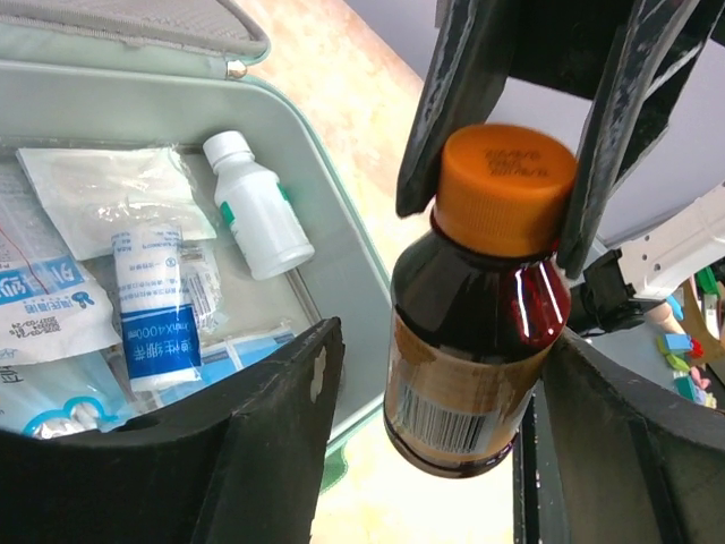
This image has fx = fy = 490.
**An instruction says 'move ___ from the medicine kit to reach the white bottle at (257, 212)' in the camera's view. Which word would make it wrong, right or left?
Options: left | right**
left

**Would a gripper nudging the medicine kit straight to the image's closest side edge push it left or right?
Options: left | right**
left

**A tool is carried from the brown bottle at (480, 294) straight over to the white bottle at (257, 212). Does it head right or left in the picture?
Options: right | left**
left

